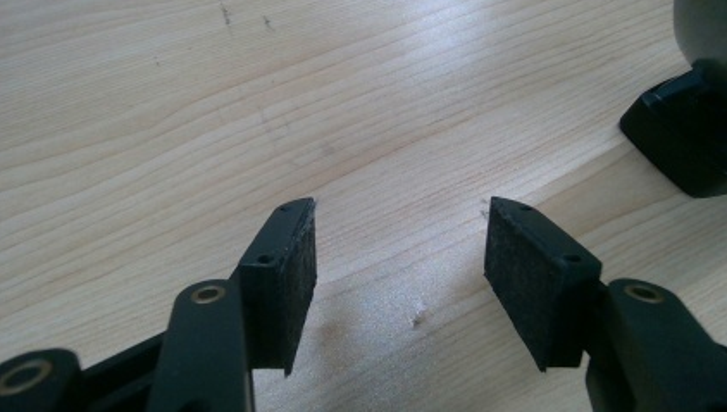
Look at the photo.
Ranking the spot at pixel <80, 90> and the stapler @ <683, 138> by distance from the camera, which comes out farther? Reply in plain English.
Of the pair the spot at pixel <80, 90> and the stapler @ <683, 138>, the one farther out is the spot at pixel <80, 90>.
How much more distant than the spot at pixel <467, 373> is the spot at pixel <436, 174>? Reply in plain English.
The offset in depth of the spot at pixel <436, 174> relative to the spot at pixel <467, 373> is 1.4 inches.
Estimate the distance between the camera and the spot at pixel <386, 28>. Reply in plain English.
The depth at the spot at pixel <386, 28> is 8.0 inches.
Find the depth of the spot at pixel <646, 61>. Reply in plain English.
In camera coordinates, the spot at pixel <646, 61> has a depth of 7.0 inches.
Verify: the spot at pixel <135, 59> has smaller depth from the camera than the spot at pixel <640, 250>.
No
What's the 3D distance the spot at pixel <135, 59> to the stapler @ <683, 138>? Reply in plain English.
Straight-line distance, the spot at pixel <135, 59> to the stapler @ <683, 138>: 10.2 inches.
Distance between the spot at pixel <436, 174> and the spot at pixel <467, 373> please
Reply in plain English.
The distance separating the spot at pixel <436, 174> and the spot at pixel <467, 373> is roughly 3.0 inches.
